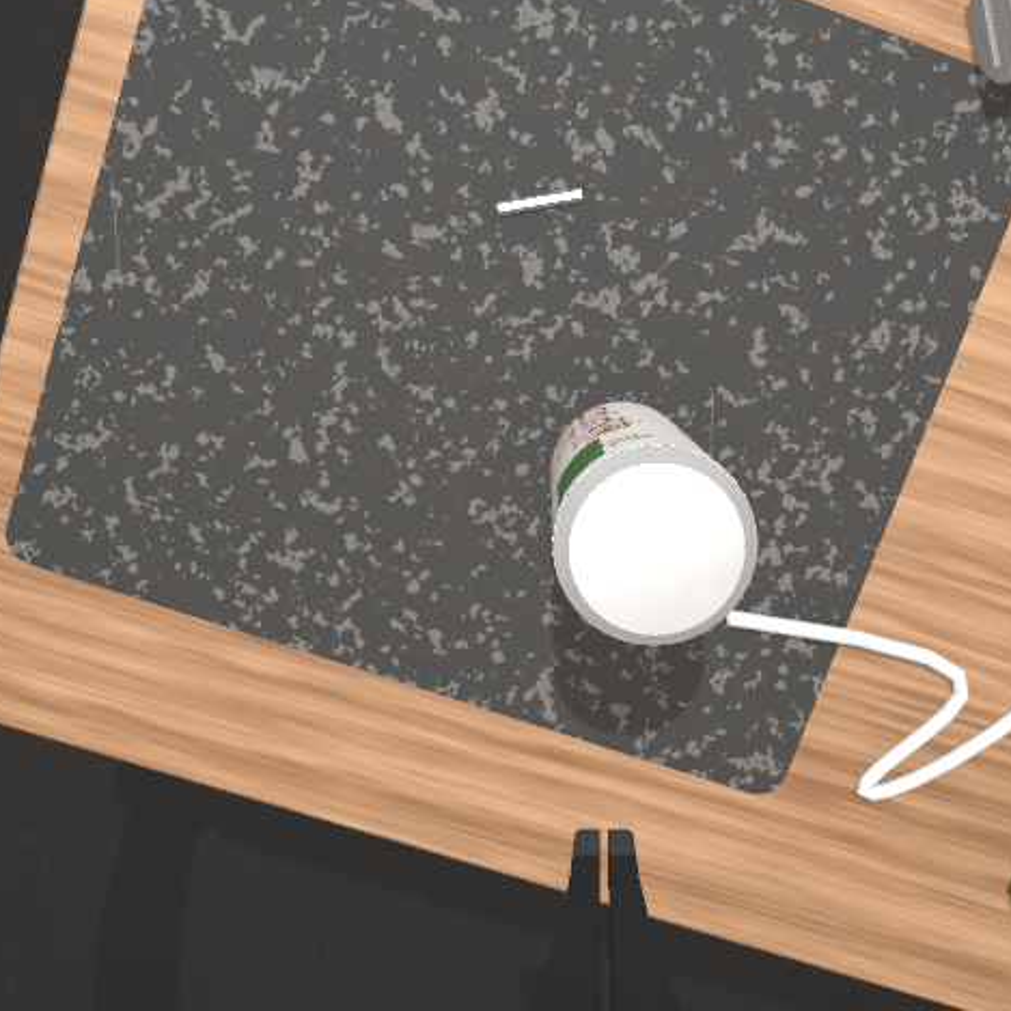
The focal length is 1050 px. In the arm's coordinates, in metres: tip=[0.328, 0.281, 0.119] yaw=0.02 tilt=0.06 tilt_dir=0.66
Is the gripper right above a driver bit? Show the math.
Driver bit: at (539, 201)
Going straight down, the gripper lands at: (577, 596)
Gap right in the picture ~ -0.008 m
Gap up in the picture ~ 0.110 m
Picture right, in the arm's axes = (cos(yaw), sin(yaw)) = (cos(0.02), sin(0.02)) = (1.000, 0.020)
Picture up, in the arm's axes = (-sin(yaw), cos(yaw)) = (-0.020, 1.000)
Move = gap right * picture right + gap up * picture up = -0.008 * (1.000, 0.020) + 0.110 * (-0.020, 1.000) = (-0.010, 0.110) m
New position = tip + move = (0.328, 0.281) + (-0.010, 0.110) = (0.318, 0.391) m
Length of the move = sqrt((-0.010)**2 + 0.110**2) = 0.110 m
Lined up (within 0.02 m)? 0.110 >= 0.02, so no
